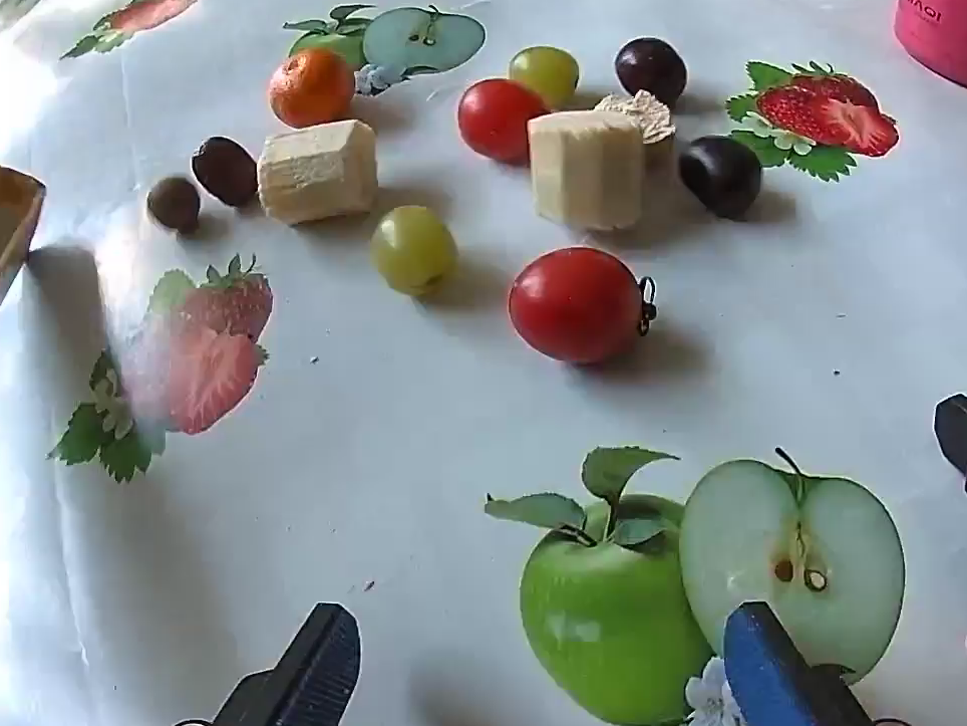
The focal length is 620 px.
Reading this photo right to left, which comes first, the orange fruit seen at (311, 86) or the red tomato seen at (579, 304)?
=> the red tomato
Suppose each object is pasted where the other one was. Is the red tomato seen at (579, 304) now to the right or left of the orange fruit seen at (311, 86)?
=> left
